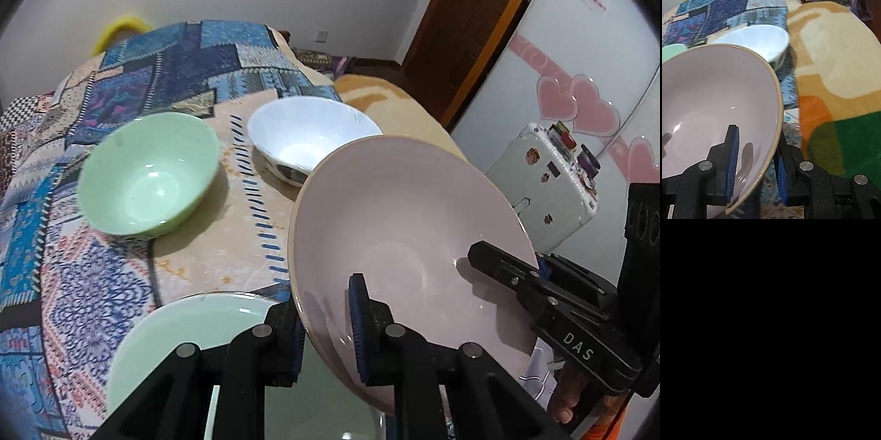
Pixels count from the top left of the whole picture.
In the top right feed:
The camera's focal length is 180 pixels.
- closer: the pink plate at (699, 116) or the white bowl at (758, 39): pink plate
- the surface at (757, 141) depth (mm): 126
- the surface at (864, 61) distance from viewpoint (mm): 228
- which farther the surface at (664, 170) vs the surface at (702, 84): surface at (702, 84)
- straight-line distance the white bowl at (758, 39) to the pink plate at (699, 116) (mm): 205
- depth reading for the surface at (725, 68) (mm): 152
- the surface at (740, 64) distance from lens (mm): 142
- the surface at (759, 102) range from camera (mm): 131
